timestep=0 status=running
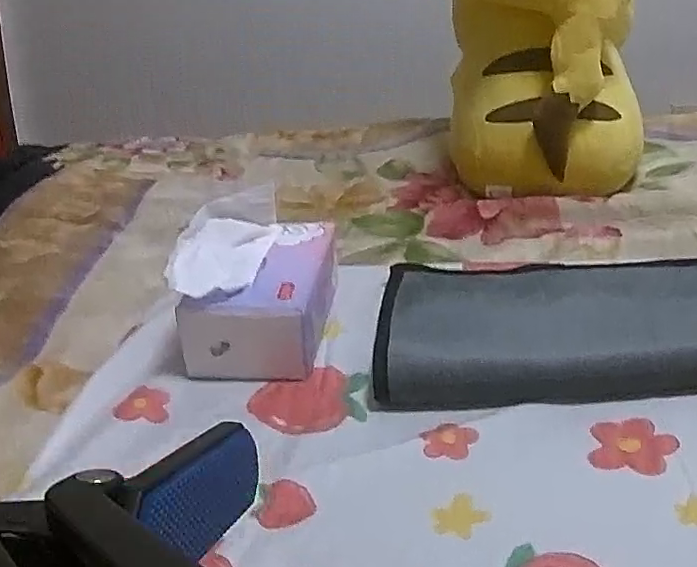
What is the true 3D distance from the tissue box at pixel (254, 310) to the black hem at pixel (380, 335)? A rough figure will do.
4 in
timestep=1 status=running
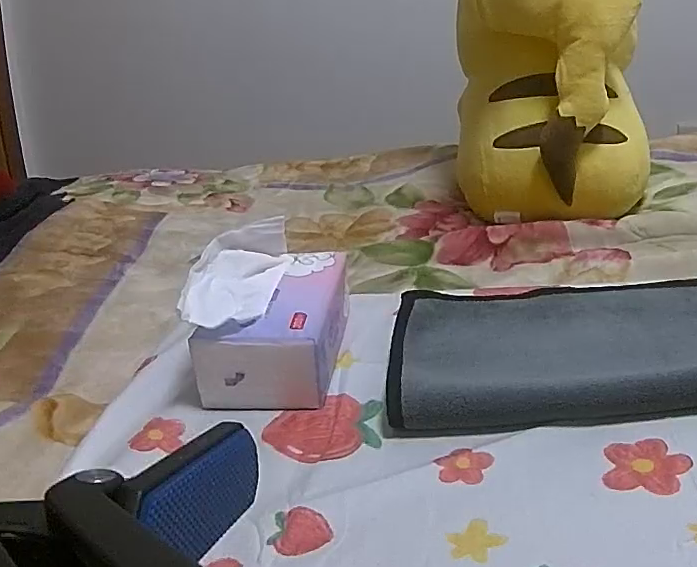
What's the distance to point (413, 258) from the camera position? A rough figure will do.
31 in
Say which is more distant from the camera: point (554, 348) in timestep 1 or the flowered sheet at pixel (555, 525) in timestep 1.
point (554, 348) in timestep 1
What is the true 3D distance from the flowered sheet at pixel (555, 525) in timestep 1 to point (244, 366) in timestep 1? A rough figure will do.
9 in
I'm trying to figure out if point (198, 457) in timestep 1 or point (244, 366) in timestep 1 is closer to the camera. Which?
point (198, 457) in timestep 1
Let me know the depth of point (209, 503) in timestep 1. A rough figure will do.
5 in
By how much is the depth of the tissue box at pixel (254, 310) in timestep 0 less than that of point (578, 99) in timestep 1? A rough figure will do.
10 in
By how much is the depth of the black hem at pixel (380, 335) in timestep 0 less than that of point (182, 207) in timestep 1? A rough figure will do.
18 in
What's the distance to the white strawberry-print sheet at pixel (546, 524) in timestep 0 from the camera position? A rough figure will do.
14 in
